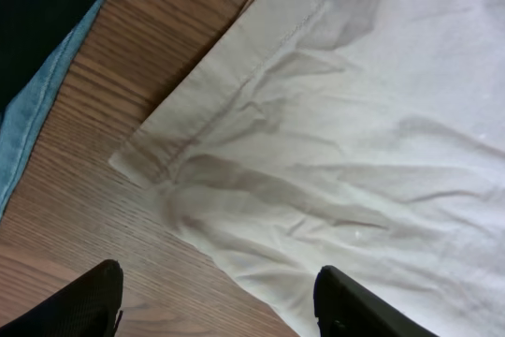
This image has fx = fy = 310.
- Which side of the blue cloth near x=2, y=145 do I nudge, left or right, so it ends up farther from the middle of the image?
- Right.
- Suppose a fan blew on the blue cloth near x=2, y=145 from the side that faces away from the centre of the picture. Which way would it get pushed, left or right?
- Right.
